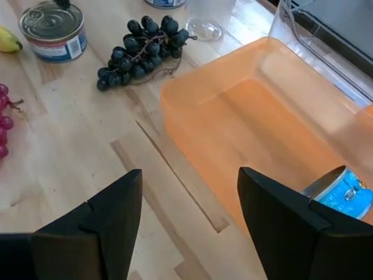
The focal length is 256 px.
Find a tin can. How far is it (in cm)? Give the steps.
Position in the image: (52, 32)
Endpoints: (23, 35), (83, 28)
Size in the image = sqrt((83 - 23)**2 + (35 - 28)**2) = 60 px
True size ~ 7.8 cm
Distance from the camera = focal length * true size / size in the image = 256 * 7.8 / 60 = 33.3 cm
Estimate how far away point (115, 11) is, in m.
0.44
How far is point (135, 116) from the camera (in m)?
0.33
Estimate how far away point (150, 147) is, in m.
0.31
